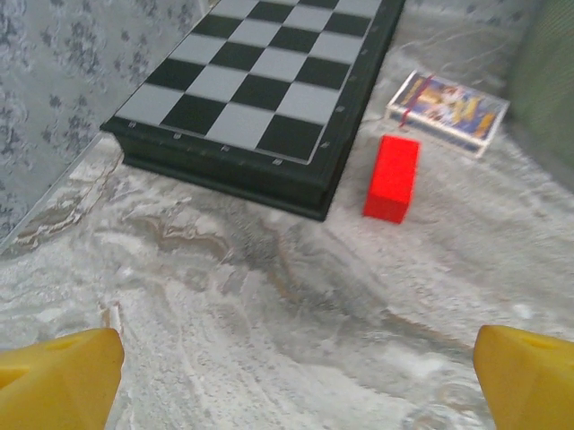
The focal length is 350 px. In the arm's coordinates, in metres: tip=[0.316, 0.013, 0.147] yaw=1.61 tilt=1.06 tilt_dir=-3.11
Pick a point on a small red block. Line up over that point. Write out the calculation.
Small red block: pixel (392, 177)
Where the gripper would land: (294, 407)
Error right in the image ≈ 0.070 m
Error up in the image ≈ 0.139 m
Image right, in the arm's axes = (cos(yaw), sin(yaw)) = (cos(1.61), sin(1.61)) = (-0.039, 0.999)
Image up, in the arm's axes = (-sin(yaw), cos(yaw)) = (-0.999, -0.039)
Move = error right × image right + error up × image up = 0.070 × (-0.039, 0.999) + 0.139 × (-0.999, -0.039) = (-0.142, 0.065) m
New position = tip + move = (0.316, 0.013) + (-0.142, 0.065) = (0.174, 0.078) m
Length of the move = √((-0.142)² + 0.065²) = 0.156 m
Lined up before moving (within 0.02 m)? 0.156 ≥ 0.02, so no
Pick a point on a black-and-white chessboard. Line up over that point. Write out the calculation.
Black-and-white chessboard: pixel (261, 81)
Where the gripper would land: (294, 407)
Error right in the image ≈ -0.027 m
Error up in the image ≈ 0.233 m
Image right, in the arm's axes = (cos(yaw), sin(yaw)) = (cos(1.61), sin(1.61)) = (-0.039, 0.999)
Image up, in the arm's axes = (-sin(yaw), cos(yaw)) = (-0.999, -0.039)
Move = error right × image right + error up × image up = -0.027 × (-0.039, 0.999) + 0.233 × (-0.999, -0.039) = (-0.232, -0.036) m
New position = tip + move = (0.316, 0.013) + (-0.232, -0.036) = (0.084, -0.023) m
Length of the move = √((-0.232)² + (-0.036)²) = 0.235 m
Lined up before moving (within 0.02 m)? 0.235 ≥ 0.02, so no
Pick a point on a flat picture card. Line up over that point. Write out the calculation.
Flat picture card: pixel (448, 107)
Where the gripper would land: (294, 407)
Error right in the image ≈ 0.134 m
Error up in the image ≈ 0.227 m
Image right, in the arm's axes = (cos(yaw), sin(yaw)) = (cos(1.61), sin(1.61)) = (-0.039, 0.999)
Image up, in the arm's axes = (-sin(yaw), cos(yaw)) = (-0.999, -0.039)
Move = error right × image right + error up × image up = 0.134 × (-0.039, 0.999) + 0.227 × (-0.999, -0.039) = (-0.232, 0.125) m
New position = tip + move = (0.316, 0.013) + (-0.232, 0.125) = (0.084, 0.138) m
Length of the move = √((-0.232)² + 0.125²) = 0.264 m
Lined up before moving (within 0.02 m)? 0.264 ≥ 0.02, so no
